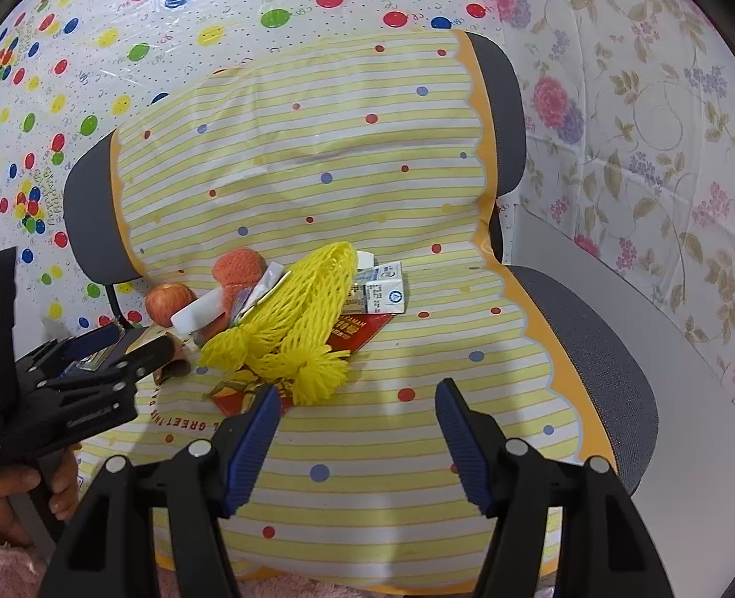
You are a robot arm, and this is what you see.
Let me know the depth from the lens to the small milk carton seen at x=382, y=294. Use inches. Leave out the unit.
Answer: 13.1
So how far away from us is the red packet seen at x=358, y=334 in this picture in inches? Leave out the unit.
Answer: 12.7
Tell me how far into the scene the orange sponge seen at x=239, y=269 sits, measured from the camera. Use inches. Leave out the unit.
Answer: 14.8
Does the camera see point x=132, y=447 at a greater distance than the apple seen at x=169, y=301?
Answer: Nope
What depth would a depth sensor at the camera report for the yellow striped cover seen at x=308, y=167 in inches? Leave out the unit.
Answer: 14.1
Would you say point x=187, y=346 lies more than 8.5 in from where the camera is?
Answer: Yep
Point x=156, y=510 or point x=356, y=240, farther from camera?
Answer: point x=356, y=240
